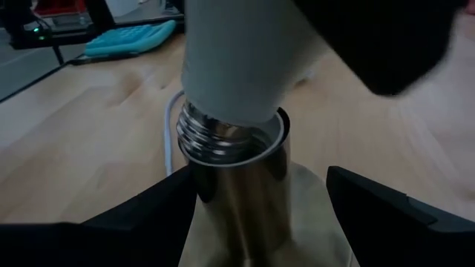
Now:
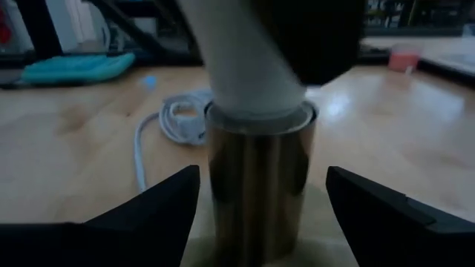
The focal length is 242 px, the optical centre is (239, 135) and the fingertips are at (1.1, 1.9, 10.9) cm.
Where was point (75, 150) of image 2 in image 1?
[118, 122]
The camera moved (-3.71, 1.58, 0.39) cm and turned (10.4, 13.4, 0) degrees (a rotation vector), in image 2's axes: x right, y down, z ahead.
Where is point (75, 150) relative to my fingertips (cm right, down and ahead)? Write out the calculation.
In image 1: (118, 122)
Lens distortion: small
Without the rotation = (118, 122) rotated by (-10.4, -13.4, 0) degrees = (35, 168)
Shift in x = 35 - 75 = -40 px
Pixels from centre = 35 - 239 = -204 px
Depth = (focal length × move right - pixels from centre × move ahead) / shift = (242 × (-3.71) - (-204) × 0.39) / (-40) = (-897.82 - (-79.56)) / (-40) = -818.26 / (-40) = 20.5 cm
Right of the camera ≈ -14.1 cm
Down from the camera ≈ 1.4 cm
Offset = (right, down, depth) - fingertips = (-14.1, 1.4, 20.5) - (1.1, 1.9, 10.9) = (-15.2, -0.5, 9.6) cm
Would the fingertips close on that exact spot? no
